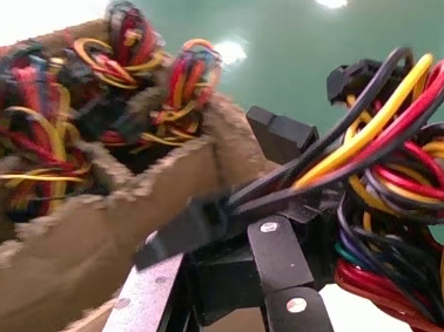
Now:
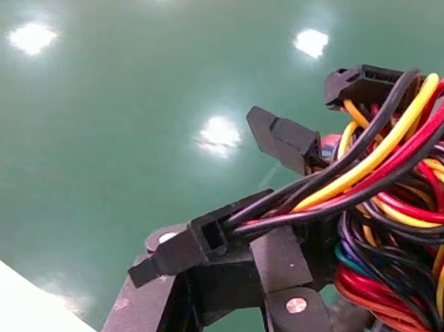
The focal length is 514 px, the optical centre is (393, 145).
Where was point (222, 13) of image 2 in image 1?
[391, 22]
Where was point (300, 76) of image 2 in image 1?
out of view
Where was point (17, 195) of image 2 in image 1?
hidden
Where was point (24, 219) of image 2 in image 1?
hidden
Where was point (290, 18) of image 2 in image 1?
out of view
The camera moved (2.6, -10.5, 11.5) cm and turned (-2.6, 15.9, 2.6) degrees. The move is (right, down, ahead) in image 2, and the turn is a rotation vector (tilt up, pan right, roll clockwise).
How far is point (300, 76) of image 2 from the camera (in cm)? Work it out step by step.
In image 1: out of view, so can't triangulate
Depth by eye ≈ 186.2 cm
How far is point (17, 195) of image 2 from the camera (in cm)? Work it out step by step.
In image 1: hidden, so can't triangulate
Depth by eye ≈ 123.7 cm
